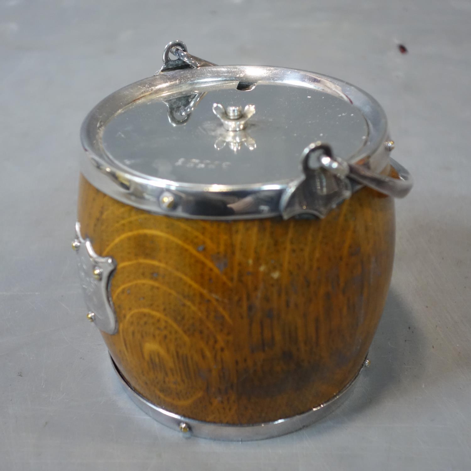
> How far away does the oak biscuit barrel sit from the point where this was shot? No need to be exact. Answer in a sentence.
The camera is 39 centimeters from the oak biscuit barrel.
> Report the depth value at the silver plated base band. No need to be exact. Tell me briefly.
Roughly 44 centimeters from the viewpoint.
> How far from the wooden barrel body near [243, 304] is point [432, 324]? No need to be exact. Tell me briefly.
About 16 centimeters, straight-line.
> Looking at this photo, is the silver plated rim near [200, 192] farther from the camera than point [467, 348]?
No
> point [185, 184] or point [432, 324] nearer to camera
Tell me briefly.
Point [185, 184].
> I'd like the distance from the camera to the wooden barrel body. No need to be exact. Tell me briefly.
Close to 40 centimeters.
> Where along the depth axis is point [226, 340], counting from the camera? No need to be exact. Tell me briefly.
Roughly 40 centimeters from the viewpoint.
